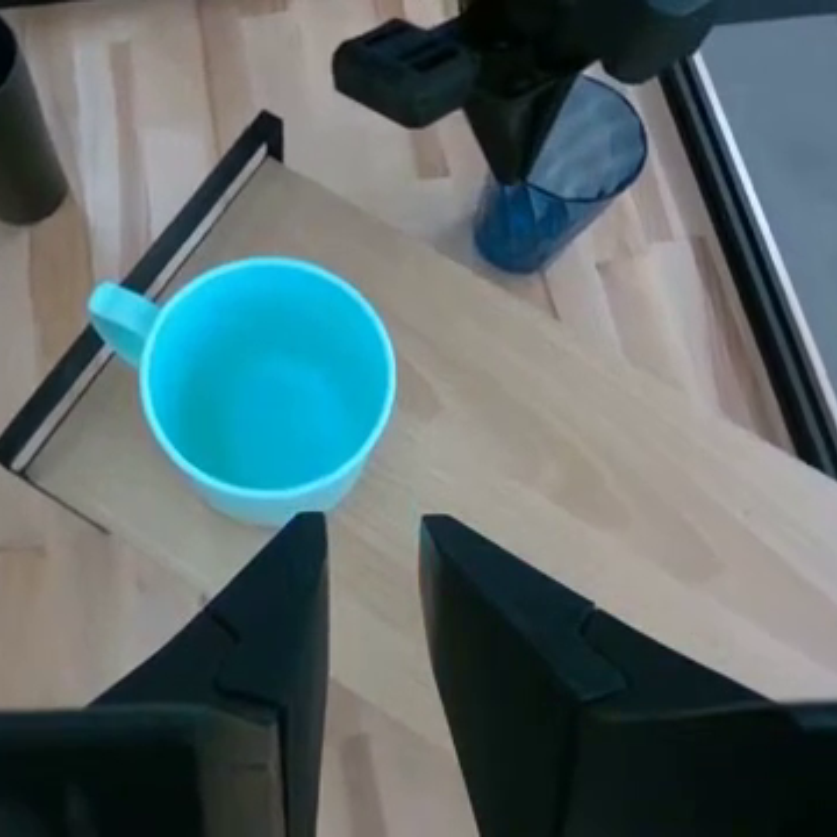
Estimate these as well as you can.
Operator: Suppose the teal mug gets flicked horizontally so it leaves the picture as soon as possible. Does it go left or right?
a. left
b. right
Robot: a
Operator: Which answer, left or right, is the true side of the gripper where the handle sits in the camera view?
a. left
b. right
Robot: a
Operator: From the camera's view, the handle is on which side of the teal mug: right or left?
a. right
b. left
Robot: b
